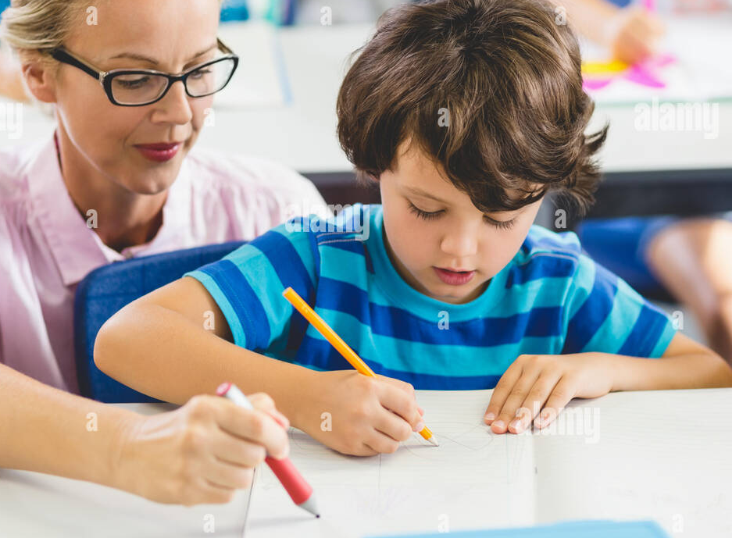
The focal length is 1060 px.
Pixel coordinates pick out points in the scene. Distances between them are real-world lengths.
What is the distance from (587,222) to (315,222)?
3.06 ft

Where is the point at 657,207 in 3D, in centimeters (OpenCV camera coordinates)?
(59, -13, 217)

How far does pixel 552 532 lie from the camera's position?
91cm

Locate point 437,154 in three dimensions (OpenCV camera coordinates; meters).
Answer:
(0.08, -0.12, 1.15)

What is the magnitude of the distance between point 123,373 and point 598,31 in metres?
1.47

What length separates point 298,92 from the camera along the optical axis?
2.11 metres

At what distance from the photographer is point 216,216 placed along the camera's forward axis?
155cm

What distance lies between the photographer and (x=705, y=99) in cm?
199

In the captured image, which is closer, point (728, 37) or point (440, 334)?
point (440, 334)

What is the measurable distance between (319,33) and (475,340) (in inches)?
49.8

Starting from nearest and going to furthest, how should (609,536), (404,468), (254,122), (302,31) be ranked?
(609,536) < (404,468) < (254,122) < (302,31)

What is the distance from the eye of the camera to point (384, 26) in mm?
1264

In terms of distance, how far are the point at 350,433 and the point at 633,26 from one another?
1.38 meters

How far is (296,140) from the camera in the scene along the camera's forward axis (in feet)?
6.25

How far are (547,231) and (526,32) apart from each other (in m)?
0.32

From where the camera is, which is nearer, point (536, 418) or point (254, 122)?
point (536, 418)

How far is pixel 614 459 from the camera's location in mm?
1095

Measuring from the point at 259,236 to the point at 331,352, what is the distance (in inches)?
7.2

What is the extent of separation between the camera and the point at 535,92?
1.19 m

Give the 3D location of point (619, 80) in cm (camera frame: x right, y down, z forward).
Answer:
(50, -37, 209)

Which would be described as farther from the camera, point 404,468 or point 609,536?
point 404,468

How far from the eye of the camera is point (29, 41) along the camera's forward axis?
133 cm

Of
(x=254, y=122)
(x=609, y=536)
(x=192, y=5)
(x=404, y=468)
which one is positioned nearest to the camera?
(x=609, y=536)
